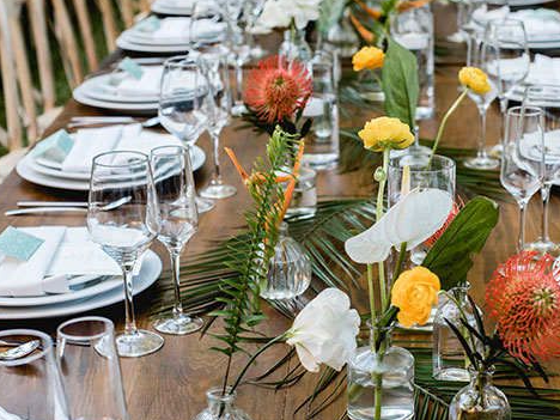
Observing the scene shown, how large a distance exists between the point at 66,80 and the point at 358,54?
464 cm

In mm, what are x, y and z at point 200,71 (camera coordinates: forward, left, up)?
(1665, 129, 226)

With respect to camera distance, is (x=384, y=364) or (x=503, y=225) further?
(x=503, y=225)

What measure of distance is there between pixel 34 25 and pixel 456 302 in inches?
99.6

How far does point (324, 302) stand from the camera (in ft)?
3.09

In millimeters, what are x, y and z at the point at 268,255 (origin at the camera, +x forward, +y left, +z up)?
(981, 11, -44)

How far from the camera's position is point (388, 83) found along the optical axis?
155cm

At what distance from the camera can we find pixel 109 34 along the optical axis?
386cm

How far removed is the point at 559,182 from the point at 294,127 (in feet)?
1.72

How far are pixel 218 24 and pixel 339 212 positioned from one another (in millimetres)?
721

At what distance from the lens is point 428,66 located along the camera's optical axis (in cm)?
211

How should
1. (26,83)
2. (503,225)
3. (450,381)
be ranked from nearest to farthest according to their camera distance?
1. (450,381)
2. (503,225)
3. (26,83)

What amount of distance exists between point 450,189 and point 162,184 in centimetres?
36

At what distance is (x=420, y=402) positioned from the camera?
3.62 feet

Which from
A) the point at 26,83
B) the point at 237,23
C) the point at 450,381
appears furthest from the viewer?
the point at 26,83

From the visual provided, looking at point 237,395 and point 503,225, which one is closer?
point 237,395

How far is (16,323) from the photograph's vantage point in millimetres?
1363

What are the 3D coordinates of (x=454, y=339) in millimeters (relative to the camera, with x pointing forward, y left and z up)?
(1210, -210, -156)

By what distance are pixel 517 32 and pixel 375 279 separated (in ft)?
2.10

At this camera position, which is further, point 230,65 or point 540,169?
point 230,65

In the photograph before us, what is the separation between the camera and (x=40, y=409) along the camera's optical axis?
817mm

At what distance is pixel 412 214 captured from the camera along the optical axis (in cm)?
94

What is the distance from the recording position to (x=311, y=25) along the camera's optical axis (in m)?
2.57
